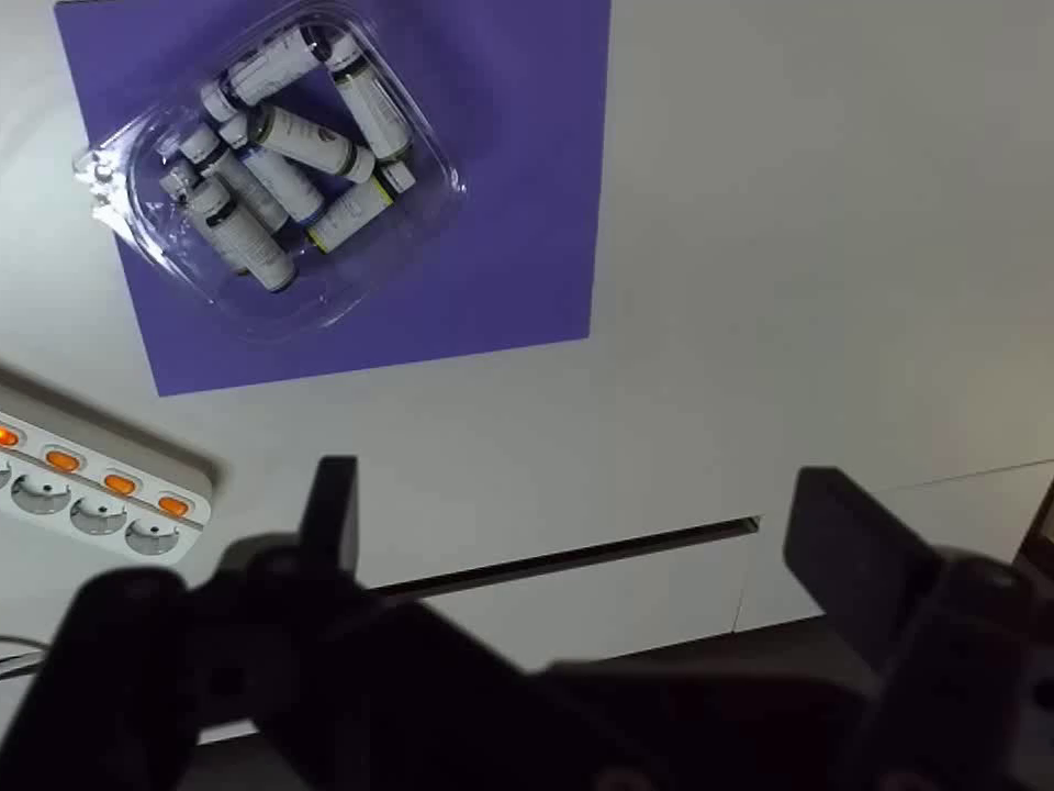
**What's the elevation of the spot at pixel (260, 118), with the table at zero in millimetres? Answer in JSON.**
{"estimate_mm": 45}

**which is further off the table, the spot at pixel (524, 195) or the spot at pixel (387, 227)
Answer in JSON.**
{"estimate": "spot at pixel (387, 227)"}

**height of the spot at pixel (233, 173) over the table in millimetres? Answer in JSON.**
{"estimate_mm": 40}

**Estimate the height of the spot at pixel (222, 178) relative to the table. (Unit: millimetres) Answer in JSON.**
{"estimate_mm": 39}

